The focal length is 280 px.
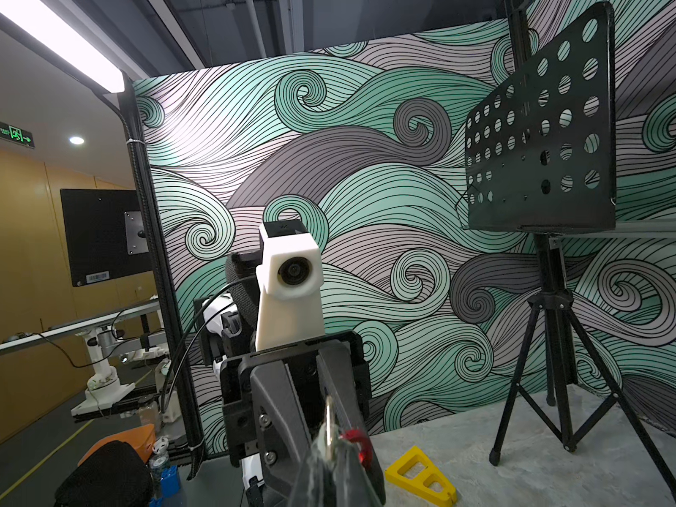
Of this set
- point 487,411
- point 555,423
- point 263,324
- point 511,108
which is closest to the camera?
point 263,324

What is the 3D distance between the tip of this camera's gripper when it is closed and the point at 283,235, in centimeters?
10.6

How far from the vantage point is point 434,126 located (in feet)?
2.544

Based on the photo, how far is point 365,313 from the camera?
781 mm

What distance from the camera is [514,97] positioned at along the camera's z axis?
0.541 metres

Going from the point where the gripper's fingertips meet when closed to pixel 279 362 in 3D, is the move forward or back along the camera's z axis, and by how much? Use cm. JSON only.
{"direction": "forward", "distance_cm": 7.2}

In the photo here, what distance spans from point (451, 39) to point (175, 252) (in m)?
0.896

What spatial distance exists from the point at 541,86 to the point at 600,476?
0.625m

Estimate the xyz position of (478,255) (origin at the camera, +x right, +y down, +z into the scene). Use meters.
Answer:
(0.384, 0.004, 0.802)

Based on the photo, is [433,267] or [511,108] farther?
[433,267]

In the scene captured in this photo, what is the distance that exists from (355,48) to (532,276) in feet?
2.457

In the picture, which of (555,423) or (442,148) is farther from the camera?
(442,148)

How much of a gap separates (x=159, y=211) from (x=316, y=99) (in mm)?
487

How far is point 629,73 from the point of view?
58.9 cm

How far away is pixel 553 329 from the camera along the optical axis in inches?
23.54

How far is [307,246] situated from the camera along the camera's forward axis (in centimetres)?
16.5

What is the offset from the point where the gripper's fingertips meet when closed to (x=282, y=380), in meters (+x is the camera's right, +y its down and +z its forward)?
(-0.032, 0.016, 0.062)

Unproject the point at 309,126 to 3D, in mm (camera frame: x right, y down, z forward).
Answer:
(-75, -308, 736)

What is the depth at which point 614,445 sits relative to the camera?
569mm

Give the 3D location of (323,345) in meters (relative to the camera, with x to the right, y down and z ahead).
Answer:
(-0.010, 0.056, 0.186)

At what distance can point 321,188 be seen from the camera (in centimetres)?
74.8

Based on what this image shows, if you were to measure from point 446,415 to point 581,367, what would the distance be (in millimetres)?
388

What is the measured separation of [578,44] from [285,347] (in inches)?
20.42

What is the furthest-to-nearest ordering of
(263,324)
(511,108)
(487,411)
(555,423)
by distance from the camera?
(487,411), (555,423), (511,108), (263,324)

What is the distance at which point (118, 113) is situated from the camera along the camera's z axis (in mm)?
661

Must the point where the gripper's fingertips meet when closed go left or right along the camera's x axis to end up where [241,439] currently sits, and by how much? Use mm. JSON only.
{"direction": "left", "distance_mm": 60}
